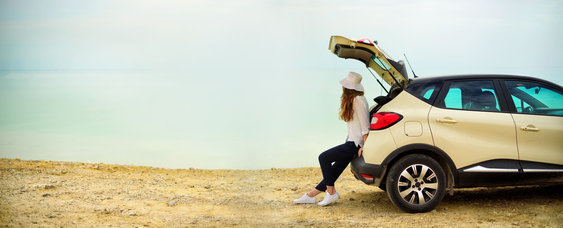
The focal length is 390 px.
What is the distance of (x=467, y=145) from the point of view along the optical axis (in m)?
4.51

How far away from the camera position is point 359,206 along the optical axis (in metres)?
5.33

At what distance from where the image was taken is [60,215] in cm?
500

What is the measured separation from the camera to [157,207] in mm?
5512

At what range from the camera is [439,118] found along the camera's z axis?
4516mm

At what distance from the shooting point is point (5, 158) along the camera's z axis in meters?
8.77

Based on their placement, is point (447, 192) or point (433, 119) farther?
point (447, 192)

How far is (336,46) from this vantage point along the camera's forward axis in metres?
5.13

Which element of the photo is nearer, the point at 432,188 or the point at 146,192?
the point at 432,188

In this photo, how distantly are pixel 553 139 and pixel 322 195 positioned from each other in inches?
126

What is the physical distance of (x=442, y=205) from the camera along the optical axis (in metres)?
5.02

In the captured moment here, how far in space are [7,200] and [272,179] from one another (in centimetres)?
439

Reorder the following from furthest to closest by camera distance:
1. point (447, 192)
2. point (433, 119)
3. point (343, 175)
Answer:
point (343, 175), point (447, 192), point (433, 119)

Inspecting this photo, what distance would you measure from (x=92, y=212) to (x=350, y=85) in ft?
12.5

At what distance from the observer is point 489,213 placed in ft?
15.4

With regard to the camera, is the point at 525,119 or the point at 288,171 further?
the point at 288,171

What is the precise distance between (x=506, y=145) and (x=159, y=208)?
4541 millimetres

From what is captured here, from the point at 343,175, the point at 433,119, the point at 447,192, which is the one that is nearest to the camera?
the point at 433,119

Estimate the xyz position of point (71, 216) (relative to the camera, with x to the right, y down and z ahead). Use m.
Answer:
(-2.72, 1.32, 5.00)

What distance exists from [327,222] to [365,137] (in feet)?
3.78

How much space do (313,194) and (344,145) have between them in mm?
953

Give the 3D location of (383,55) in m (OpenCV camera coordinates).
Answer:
(1.28, -0.74, 4.88)

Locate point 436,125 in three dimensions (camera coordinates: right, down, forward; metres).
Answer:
(1.81, 0.14, 4.52)
